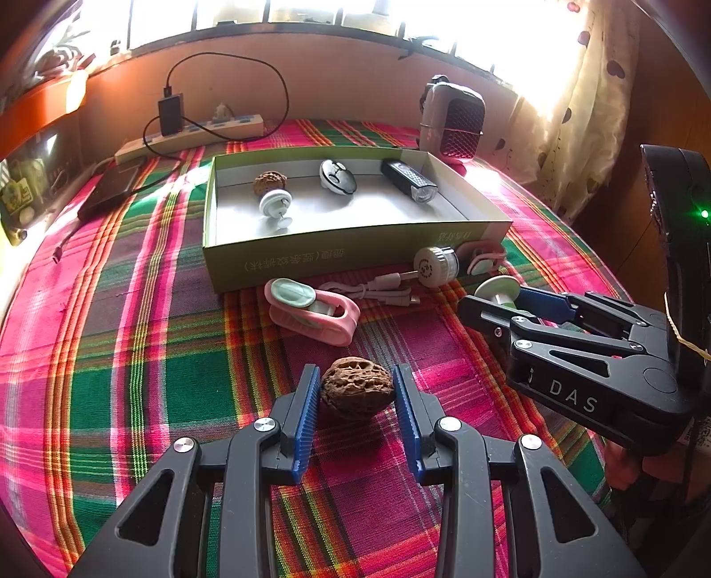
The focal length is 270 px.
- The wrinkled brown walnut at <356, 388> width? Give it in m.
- 0.028 m.
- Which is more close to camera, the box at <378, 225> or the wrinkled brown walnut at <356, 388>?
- The wrinkled brown walnut.
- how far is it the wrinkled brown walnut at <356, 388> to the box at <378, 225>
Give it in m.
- 0.095 m.
